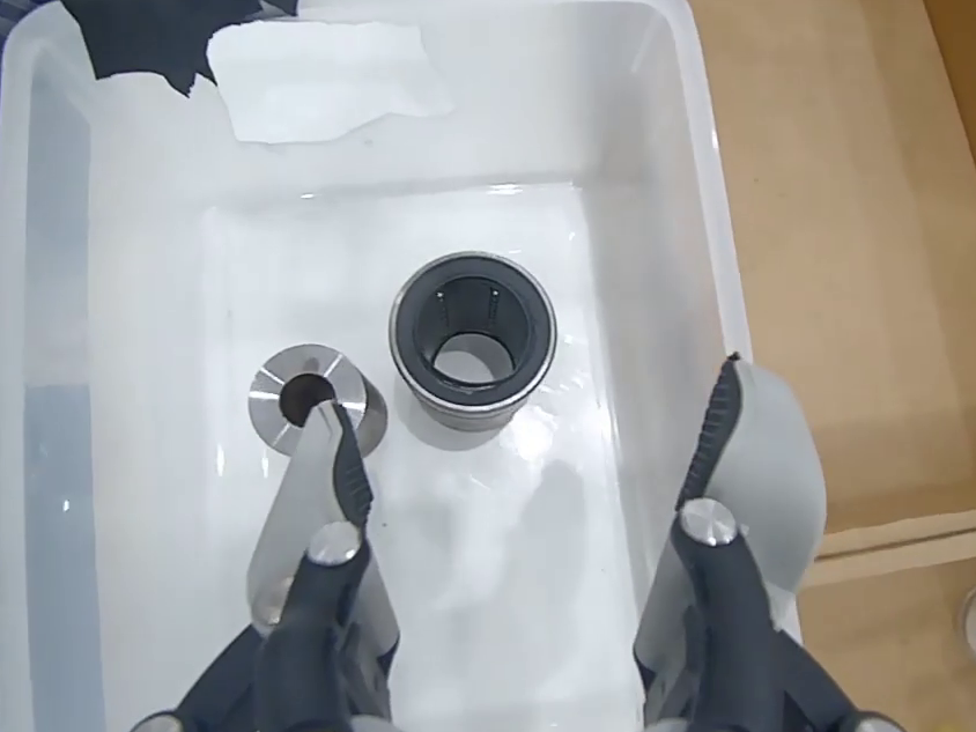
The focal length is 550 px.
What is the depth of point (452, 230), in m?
0.248
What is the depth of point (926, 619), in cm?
24.2
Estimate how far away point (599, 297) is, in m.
0.248
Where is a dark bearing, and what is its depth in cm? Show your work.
Pixel: (458, 295)
Endpoints: (410, 279), (531, 391)
Span in the image = sqrt((531 - 410)**2 + (391 - 279)**2) = 165 px
True span ~ 5.2 cm
Depth = focal length * true span / span in the image = 550 * 5.2 / 165 = 17.3 cm
